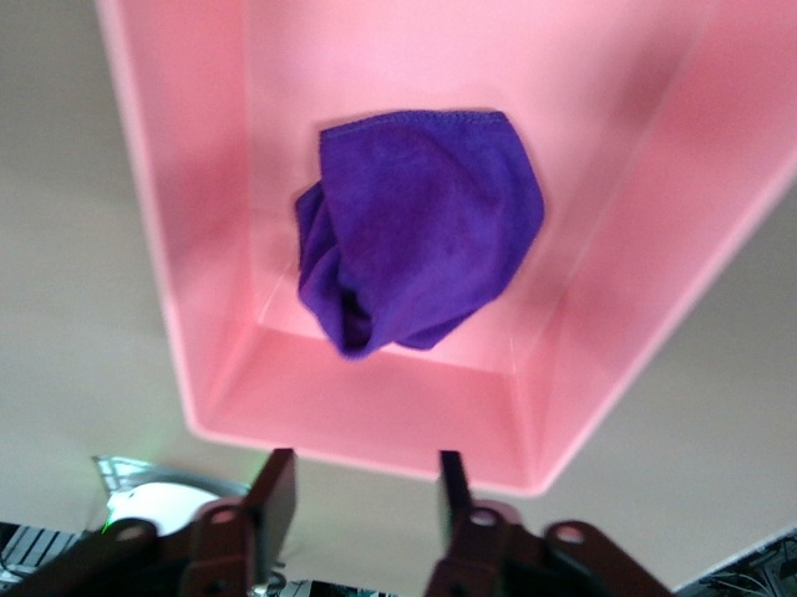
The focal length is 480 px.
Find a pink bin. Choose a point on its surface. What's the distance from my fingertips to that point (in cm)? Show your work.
Where the fingertips would meet: pixel (369, 475), depth ≈ 16.4 cm
Pink bin: pixel (374, 437), depth ≈ 33.9 cm
Ahead = object depth - fingertip depth = 33.9 - 16.4 = 17.5 cm
Right of the fingertips ≈ -0.8 cm
Down from the fingertips ≈ 3.7 cm
Distance = √(ahead² + right² + down²) = √(17.5² + (-0.8)² + 3.7²) = 17.9 cm
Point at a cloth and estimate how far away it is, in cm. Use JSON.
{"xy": [417, 261], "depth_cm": 27.3}
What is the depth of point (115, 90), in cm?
27.2
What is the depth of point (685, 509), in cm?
51.2
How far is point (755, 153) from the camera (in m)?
0.182
